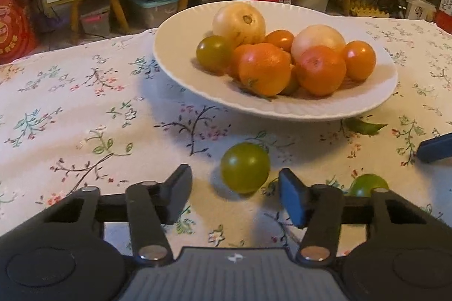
The vertical direction in the picture that takes the white plate seen at [178, 36] to the green leaf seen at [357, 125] is down.
the depth move for the white plate seen at [178, 36] to reach the green fruit seen at [246, 162], relative to the camera, is closer
The side of the image the green leaf must move toward to reach the white plate seen at [178, 36] is the left.
